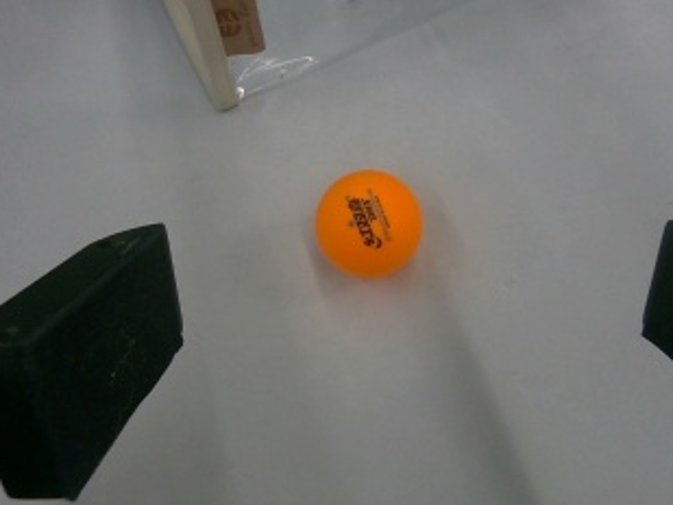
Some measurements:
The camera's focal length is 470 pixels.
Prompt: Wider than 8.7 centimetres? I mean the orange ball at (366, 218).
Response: Nope.

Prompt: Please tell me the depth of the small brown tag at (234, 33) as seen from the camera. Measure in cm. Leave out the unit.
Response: 19.6

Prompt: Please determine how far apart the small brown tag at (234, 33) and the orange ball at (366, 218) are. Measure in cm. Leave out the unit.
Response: 10.4

